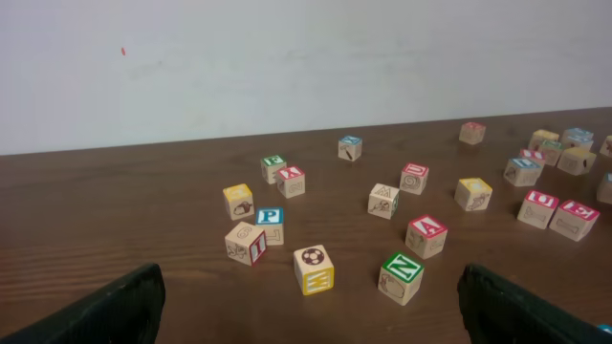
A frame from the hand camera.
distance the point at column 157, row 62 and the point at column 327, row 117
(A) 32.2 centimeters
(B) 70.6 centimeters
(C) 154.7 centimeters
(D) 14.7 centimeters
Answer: A
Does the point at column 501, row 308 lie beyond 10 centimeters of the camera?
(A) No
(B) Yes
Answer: A
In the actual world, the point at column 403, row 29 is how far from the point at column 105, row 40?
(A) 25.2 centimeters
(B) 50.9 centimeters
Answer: B
